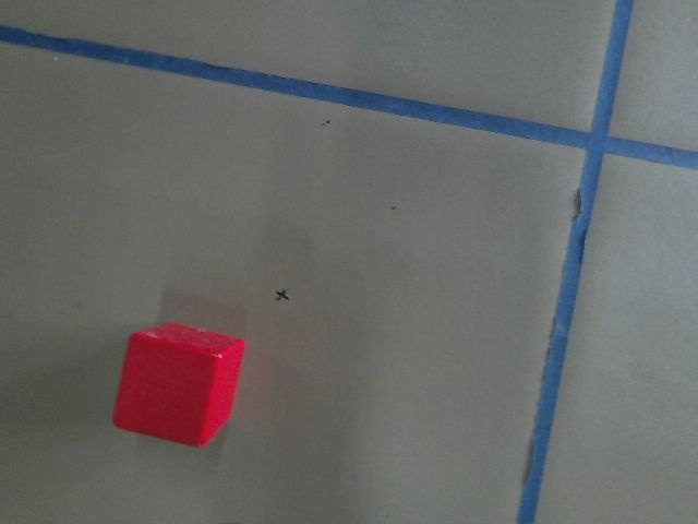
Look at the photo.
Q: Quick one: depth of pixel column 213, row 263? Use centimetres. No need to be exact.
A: Depth: 31 centimetres.
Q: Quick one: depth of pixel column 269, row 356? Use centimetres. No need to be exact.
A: Depth: 31 centimetres.
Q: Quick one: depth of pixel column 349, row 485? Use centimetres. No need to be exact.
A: Depth: 30 centimetres.
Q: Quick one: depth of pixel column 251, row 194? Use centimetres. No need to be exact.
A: Depth: 31 centimetres.
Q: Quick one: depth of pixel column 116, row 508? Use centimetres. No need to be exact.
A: Depth: 31 centimetres.
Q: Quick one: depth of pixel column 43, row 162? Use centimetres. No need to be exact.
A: Depth: 31 centimetres.
